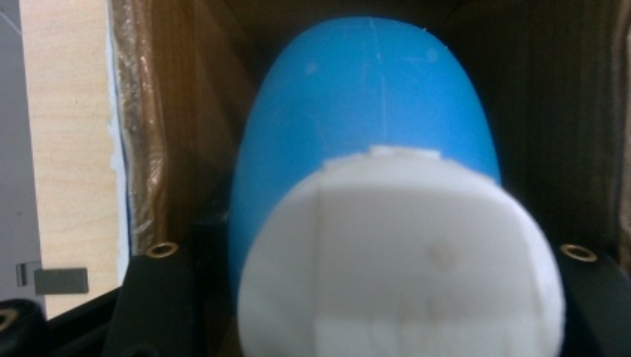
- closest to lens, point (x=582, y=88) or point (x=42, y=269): point (x=582, y=88)
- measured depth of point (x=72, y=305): 270 mm
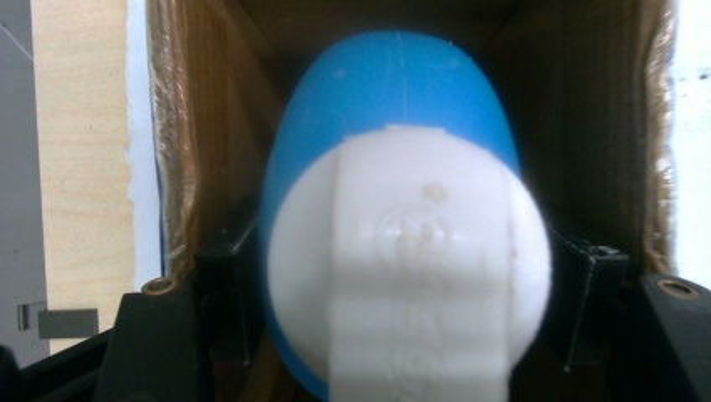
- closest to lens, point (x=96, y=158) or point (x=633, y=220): point (x=633, y=220)
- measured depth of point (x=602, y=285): 63 mm
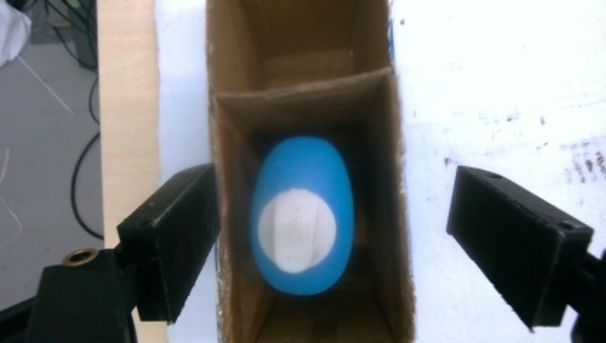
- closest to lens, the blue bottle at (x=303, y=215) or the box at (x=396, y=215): the blue bottle
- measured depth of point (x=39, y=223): 1169 mm
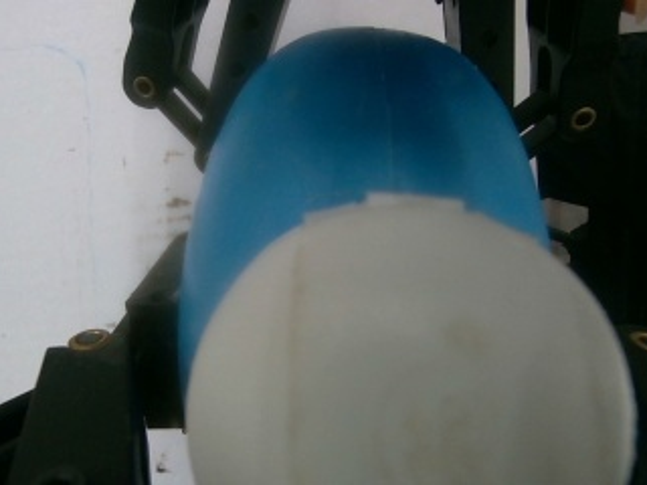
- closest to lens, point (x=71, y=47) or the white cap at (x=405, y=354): the white cap at (x=405, y=354)
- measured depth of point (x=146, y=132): 295 mm
